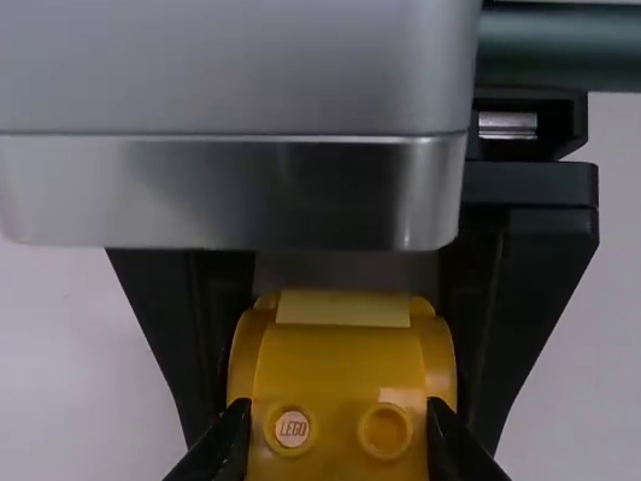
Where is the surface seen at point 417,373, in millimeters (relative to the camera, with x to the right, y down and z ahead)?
(19, 26, 92)

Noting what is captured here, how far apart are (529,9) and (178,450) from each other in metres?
0.134

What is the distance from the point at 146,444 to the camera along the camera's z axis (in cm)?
13.4

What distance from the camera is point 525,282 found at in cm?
9.1

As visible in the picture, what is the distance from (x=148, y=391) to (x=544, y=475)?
117 millimetres

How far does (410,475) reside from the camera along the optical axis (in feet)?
0.274

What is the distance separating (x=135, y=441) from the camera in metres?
0.134

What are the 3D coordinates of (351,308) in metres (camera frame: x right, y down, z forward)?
(0.007, 0.015, 0.106)

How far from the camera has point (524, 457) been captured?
129 millimetres

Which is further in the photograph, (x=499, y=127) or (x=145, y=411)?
(x=145, y=411)

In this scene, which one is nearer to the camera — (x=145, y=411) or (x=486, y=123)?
(x=486, y=123)

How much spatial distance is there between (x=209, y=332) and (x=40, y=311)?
3.26 inches

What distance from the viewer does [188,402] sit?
10.7cm

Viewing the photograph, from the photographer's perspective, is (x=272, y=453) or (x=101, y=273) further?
(x=101, y=273)

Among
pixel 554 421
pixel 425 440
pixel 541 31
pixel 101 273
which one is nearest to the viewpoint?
pixel 541 31

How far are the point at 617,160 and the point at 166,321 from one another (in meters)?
0.168

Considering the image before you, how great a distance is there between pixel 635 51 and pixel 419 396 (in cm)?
6.5

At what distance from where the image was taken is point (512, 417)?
0.134m

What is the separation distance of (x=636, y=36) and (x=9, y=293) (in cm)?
17.9

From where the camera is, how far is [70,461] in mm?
133

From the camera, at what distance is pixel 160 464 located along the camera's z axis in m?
0.131

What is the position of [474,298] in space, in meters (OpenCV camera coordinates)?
(0.034, 0.013, 0.103)

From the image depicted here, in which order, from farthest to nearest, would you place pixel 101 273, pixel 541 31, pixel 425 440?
1. pixel 101 273
2. pixel 425 440
3. pixel 541 31
